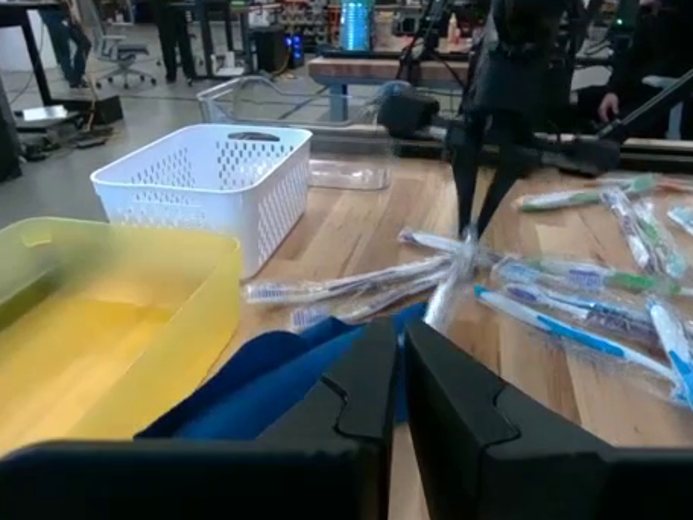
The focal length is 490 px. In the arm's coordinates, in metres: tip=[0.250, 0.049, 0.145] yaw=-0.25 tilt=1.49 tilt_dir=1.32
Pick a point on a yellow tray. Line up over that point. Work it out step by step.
Yellow tray: at (46, 338)
Where the gripper would land: below the image
Error right in the image ≈ -0.241 m
Error up in the image ≈ 0.215 m
Image right, in the arm's axes = (cos(yaw), sin(yaw)) = (cos(-0.25), sin(-0.25)) = (0.969, -0.247)
Image up, in the arm's axes = (-sin(yaw), cos(yaw)) = (0.247, 0.969)
Move = error right * image right + error up * image up = -0.241 * (0.969, -0.247) + 0.215 * (0.247, 0.969) = (-0.180, 0.268) m
Goal = tip + move = (0.250, 0.049) + (-0.180, 0.268) = (0.070, 0.317) m
Distance to move = sqrt((-0.180)^2 + 0.268^2) = 0.323 m
Lined up before moving (within 0.02 m)? 0.323 >= 0.02, so no
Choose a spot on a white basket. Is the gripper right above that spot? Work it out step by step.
White basket: at (233, 198)
Where the gripper would land: below the image
Error right in the image ≈ -0.110 m
Error up in the image ≈ 0.288 m
Image right, in the arm's axes = (cos(yaw), sin(yaw)) = (cos(-0.25), sin(-0.25)) = (0.969, -0.247)
Image up, in the arm's axes = (-sin(yaw), cos(yaw)) = (0.247, 0.969)
Move = error right * image right + error up * image up = -0.110 * (0.969, -0.247) + 0.288 * (0.247, 0.969) = (-0.035, 0.306) m
Goal = tip + move = (0.250, 0.049) + (-0.035, 0.306) = (0.215, 0.355) m
Distance to move = sqrt((-0.035)^2 + 0.306^2) = 0.308 m
Lined up (within 0.02 m)? 0.308 >= 0.02, so no
